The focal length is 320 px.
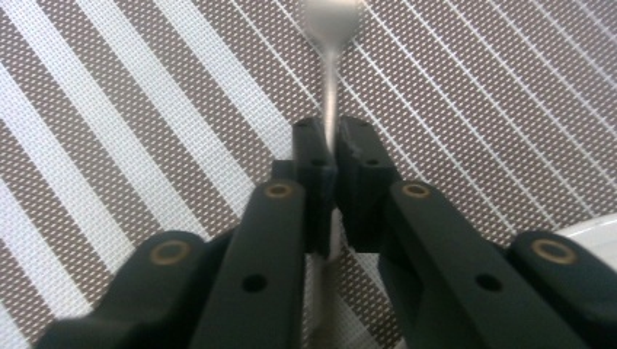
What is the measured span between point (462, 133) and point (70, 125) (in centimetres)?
13.7

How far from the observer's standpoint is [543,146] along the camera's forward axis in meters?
0.110

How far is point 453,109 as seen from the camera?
0.111 meters

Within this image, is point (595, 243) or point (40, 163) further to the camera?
point (40, 163)

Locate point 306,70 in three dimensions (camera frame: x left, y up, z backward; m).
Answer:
(0.001, 0.037, -0.112)

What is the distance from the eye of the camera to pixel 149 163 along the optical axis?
4.25 inches

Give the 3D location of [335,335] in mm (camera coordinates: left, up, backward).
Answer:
(-9, -52, -102)

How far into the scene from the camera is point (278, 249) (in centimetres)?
6.0

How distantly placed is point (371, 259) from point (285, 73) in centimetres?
7.1

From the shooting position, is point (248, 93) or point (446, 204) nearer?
point (446, 204)

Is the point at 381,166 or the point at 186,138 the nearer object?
the point at 381,166

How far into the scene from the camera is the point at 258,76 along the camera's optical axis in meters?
0.112

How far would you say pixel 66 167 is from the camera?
0.352ft

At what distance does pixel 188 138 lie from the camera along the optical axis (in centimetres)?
10.9

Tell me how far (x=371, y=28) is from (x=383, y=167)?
62 mm

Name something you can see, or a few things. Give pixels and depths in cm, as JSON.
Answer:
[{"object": "spoon", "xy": [331, 44], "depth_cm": 11.1}]

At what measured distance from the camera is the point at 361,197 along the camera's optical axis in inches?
3.27

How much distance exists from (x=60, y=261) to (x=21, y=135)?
0.150 ft
